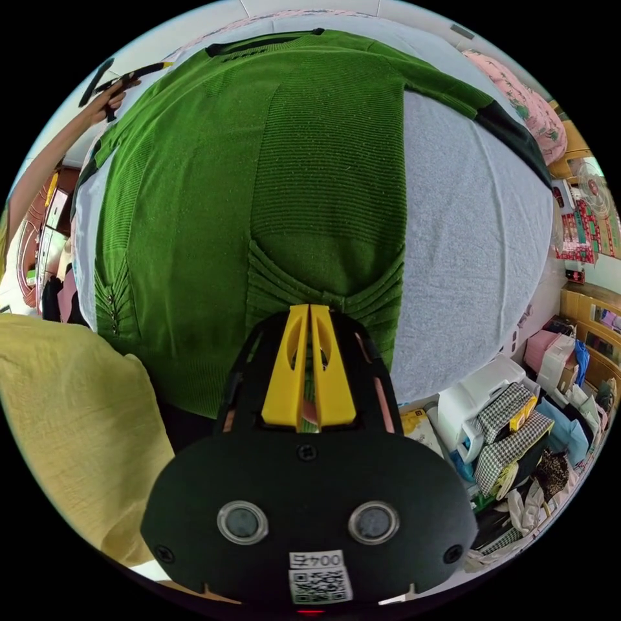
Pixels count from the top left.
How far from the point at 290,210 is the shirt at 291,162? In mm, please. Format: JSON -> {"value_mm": 54}
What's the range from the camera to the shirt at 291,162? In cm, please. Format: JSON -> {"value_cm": 13.8}
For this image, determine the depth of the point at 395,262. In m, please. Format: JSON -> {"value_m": 0.148}
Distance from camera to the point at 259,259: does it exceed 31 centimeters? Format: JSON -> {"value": false}
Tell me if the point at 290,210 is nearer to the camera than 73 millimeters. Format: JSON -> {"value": false}
